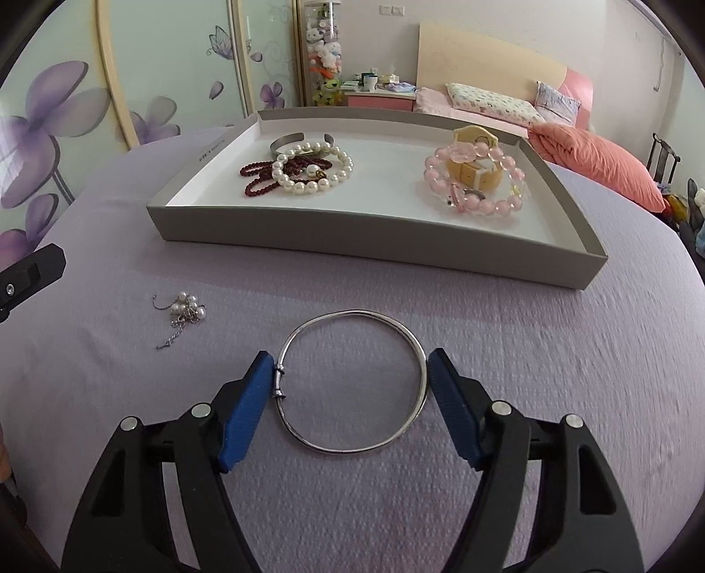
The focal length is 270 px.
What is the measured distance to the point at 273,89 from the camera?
1.339 m

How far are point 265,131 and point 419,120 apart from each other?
0.619ft

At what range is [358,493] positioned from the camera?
8.7cm

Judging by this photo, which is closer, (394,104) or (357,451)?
(357,451)

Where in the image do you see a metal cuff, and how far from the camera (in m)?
(287, 140), 0.267 m

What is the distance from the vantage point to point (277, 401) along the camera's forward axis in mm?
111

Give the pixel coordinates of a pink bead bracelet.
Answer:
[476, 185]

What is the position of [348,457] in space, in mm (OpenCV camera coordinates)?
(-1, 71, 97)

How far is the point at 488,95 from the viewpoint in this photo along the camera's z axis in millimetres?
1297

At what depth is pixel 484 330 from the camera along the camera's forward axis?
5.22 inches

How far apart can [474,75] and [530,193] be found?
77.53 inches

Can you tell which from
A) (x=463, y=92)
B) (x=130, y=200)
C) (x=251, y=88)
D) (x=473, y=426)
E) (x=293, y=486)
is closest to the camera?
(x=473, y=426)

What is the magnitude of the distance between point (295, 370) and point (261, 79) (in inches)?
67.02

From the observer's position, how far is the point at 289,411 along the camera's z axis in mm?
109

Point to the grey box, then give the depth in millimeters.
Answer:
(375,236), 145 millimeters

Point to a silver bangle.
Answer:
(353, 381)

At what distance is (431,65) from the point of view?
139.4cm

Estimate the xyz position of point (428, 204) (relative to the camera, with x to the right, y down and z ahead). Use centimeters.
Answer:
(5.8, -6.3, 19.6)

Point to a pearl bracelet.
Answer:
(315, 172)

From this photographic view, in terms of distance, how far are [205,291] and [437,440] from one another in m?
0.150

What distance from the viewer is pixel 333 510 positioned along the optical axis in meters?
0.083

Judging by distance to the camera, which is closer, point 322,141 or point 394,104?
point 322,141
